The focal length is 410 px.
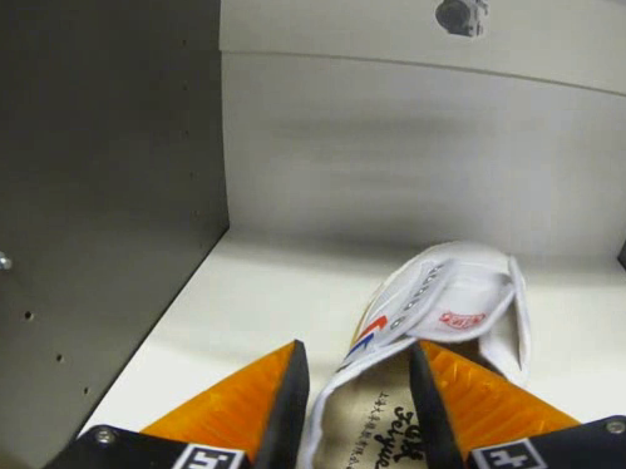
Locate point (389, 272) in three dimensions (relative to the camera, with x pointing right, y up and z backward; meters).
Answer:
(0.052, -0.031, -0.279)

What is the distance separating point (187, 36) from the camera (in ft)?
0.670

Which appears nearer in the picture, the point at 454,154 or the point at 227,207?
the point at 454,154

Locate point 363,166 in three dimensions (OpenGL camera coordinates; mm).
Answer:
(34, 53, -274)

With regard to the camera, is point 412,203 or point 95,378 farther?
point 412,203

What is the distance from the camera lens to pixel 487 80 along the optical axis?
0.223m

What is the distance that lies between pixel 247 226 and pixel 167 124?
13.1cm

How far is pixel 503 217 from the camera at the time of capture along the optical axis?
0.902ft

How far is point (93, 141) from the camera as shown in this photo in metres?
0.158

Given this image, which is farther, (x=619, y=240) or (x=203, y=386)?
(x=619, y=240)

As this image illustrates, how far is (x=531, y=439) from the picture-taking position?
72mm

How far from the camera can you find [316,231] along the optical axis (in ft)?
1.030

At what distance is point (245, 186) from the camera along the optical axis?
0.999ft

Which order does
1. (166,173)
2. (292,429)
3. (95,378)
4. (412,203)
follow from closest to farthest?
1. (292,429)
2. (95,378)
3. (166,173)
4. (412,203)

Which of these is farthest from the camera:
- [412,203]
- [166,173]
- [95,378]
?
[412,203]

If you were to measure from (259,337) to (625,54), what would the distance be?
1.014 feet

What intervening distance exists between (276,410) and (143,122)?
6.54 inches

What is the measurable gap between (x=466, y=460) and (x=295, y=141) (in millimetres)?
244

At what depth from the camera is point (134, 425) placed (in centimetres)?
16.7

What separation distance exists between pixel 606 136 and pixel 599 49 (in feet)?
0.229

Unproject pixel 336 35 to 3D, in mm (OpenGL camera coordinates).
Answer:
(12, 141, -227)

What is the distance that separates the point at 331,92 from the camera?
0.249m

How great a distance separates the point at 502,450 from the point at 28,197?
17.0cm
